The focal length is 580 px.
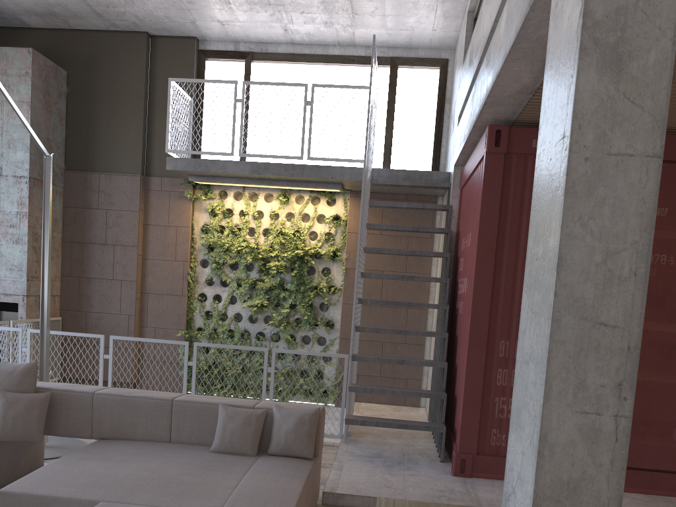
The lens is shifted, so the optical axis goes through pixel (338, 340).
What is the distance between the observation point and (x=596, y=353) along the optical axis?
2176mm

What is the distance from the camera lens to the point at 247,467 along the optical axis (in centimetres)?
388

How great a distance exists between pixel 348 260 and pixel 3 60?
5.20m

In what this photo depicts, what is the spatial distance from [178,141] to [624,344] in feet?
23.3

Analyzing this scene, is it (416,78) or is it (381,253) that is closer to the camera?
(381,253)

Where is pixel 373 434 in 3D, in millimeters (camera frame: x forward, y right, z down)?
(6559, 400, 1057)

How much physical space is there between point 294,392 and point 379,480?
3824mm

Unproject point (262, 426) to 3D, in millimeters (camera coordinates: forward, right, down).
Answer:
(4215, -550, 627)

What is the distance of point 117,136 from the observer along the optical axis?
8.31 metres

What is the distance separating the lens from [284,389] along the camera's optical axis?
857 centimetres

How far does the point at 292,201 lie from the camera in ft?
27.6

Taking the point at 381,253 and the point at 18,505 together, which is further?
the point at 381,253

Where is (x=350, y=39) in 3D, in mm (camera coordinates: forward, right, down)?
(7964, 177, -4138)

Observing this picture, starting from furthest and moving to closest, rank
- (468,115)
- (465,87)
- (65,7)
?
(65,7) > (465,87) > (468,115)

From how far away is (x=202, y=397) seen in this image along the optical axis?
4509 mm

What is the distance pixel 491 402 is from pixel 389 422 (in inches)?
40.2

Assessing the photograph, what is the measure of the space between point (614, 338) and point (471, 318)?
2.96 metres

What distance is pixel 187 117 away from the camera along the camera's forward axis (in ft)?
26.6

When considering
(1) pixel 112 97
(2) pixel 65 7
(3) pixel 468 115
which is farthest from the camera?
(1) pixel 112 97

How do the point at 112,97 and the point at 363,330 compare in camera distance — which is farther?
the point at 112,97

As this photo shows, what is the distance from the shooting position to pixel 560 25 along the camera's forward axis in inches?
93.7

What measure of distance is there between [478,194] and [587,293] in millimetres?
3508

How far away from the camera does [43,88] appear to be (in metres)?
7.80
